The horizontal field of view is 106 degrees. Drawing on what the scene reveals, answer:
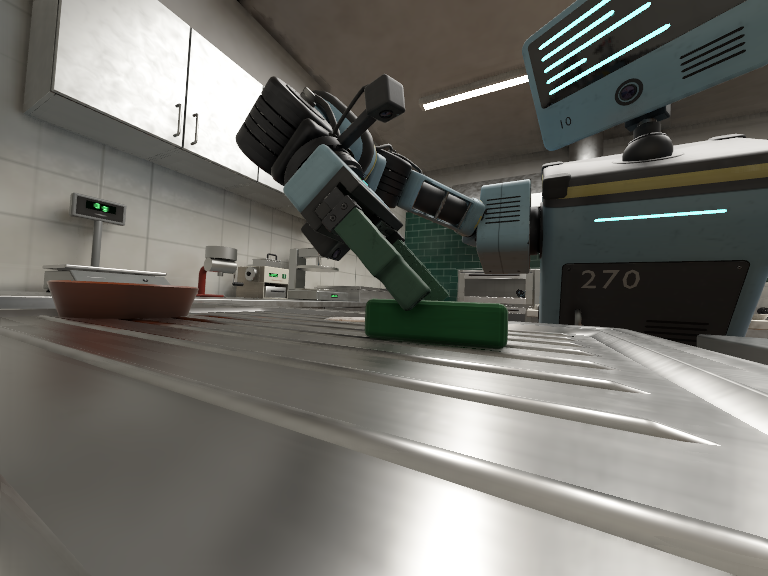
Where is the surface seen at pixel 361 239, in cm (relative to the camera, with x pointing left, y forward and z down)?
(1.5, 18.9, -3.2)

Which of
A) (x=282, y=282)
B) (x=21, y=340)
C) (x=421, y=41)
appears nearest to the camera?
(x=21, y=340)

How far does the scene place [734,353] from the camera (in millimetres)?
264

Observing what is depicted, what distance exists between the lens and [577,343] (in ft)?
0.831

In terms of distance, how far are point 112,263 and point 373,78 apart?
2.454 meters

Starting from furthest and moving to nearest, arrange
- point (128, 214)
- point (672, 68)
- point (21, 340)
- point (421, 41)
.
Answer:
point (421, 41) → point (128, 214) → point (672, 68) → point (21, 340)

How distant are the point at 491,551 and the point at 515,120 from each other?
3.848 meters

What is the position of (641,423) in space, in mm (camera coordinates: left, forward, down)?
(-67, 75, 35)

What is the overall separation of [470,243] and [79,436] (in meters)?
0.699

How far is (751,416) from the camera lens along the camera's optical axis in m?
0.085

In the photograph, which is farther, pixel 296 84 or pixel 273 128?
pixel 296 84

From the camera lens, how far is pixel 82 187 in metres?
1.303

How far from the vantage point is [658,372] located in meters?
0.145

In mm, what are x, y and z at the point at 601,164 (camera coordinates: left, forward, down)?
(-435, 581, -247)

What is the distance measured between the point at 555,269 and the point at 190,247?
6.154ft

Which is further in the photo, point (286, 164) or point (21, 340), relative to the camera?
point (286, 164)

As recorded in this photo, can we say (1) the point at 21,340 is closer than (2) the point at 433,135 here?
Yes

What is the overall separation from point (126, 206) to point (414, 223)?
3.572 m

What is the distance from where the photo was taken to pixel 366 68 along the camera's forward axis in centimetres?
249.5

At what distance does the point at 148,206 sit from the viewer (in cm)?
152.6

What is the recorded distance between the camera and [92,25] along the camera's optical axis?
1.089m

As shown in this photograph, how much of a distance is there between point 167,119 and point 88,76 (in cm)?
26.3

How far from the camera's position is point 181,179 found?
5.465 feet
